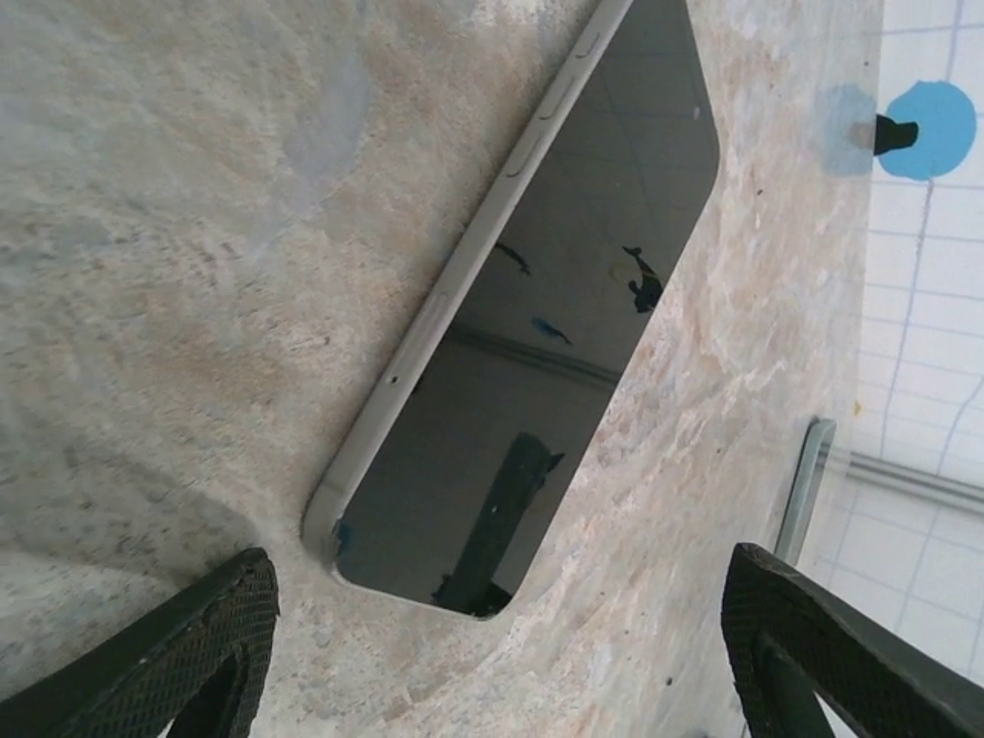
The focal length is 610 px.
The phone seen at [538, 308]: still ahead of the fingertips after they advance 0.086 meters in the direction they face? no
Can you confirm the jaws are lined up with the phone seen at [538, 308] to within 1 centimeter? no
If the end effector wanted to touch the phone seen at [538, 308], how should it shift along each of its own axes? 0.009 meters to the right, 0.027 meters up, 0.048 meters forward
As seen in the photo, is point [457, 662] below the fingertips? yes
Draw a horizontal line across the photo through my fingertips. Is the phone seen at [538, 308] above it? yes
